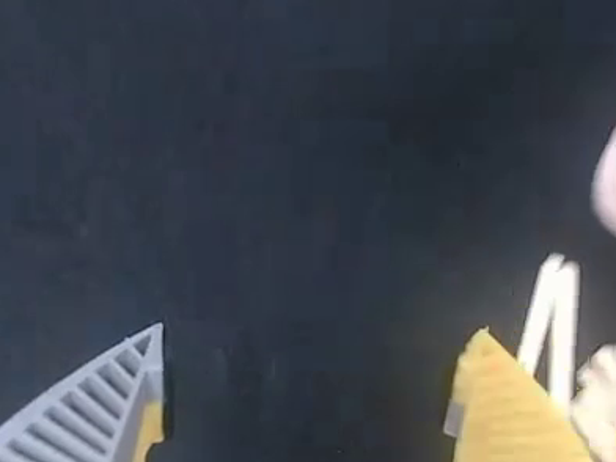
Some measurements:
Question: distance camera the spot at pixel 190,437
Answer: 22.4 centimetres

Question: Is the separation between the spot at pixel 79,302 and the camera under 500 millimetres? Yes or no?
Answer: yes

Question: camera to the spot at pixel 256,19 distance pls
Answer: 18.6 centimetres

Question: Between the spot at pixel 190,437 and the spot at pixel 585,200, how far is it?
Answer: 13.7 centimetres

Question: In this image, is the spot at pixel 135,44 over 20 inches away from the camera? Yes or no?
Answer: no

